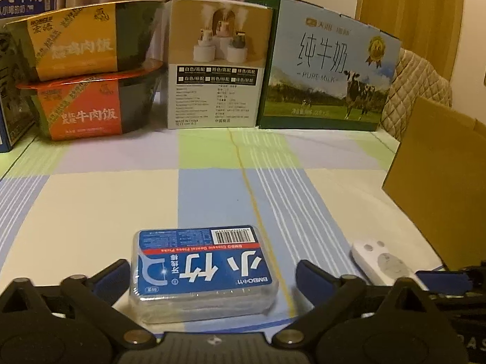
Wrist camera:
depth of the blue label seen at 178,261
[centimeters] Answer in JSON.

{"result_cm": 14.3}

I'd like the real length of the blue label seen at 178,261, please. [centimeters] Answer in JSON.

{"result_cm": 7.4}

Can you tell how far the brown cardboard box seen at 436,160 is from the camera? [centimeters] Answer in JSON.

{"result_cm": 18.9}

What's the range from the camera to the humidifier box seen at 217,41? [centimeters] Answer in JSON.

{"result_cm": 27.9}

